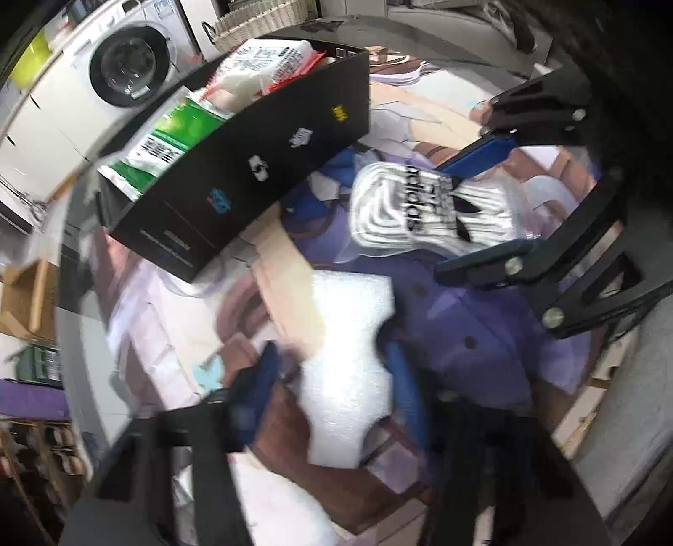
[INFO] the spot at pixel (332, 195) z distance from camera (inches): 6
[INFO] the spot at pixel (415, 479) camera distance (inches): 4
[INFO] nearer to lens (the spot at pixel (236, 259) / the spot at pixel (319, 93)): spot at pixel (319, 93)
[INFO] the spot at pixel (134, 376) depth estimate (inches): 5
[INFO] measured depth of the spot at pixel (384, 379) (inches): 4
